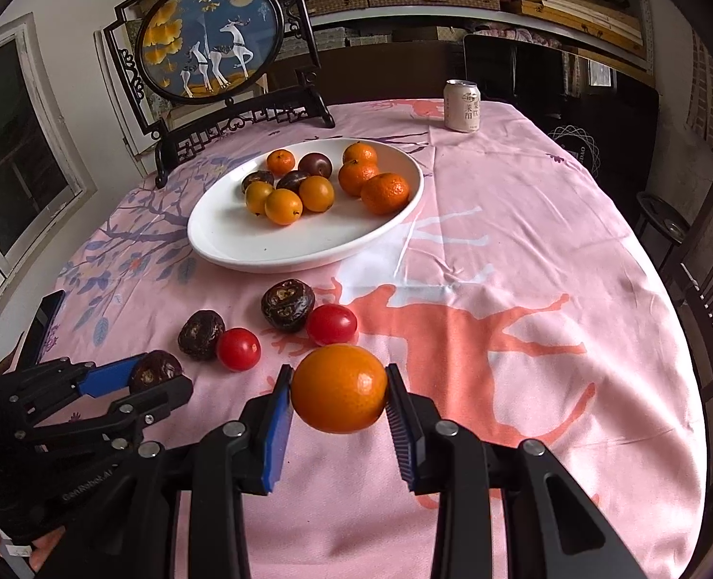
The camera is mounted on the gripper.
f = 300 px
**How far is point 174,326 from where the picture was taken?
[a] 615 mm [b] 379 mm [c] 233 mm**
c

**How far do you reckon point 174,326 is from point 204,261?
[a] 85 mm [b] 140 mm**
a

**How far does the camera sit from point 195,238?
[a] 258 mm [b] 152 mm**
a

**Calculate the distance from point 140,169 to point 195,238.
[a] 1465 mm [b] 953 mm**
a

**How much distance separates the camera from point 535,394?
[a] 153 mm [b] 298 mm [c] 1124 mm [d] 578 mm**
a

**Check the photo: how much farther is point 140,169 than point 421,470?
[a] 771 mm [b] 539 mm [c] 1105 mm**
c

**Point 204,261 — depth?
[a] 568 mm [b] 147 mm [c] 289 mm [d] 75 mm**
c

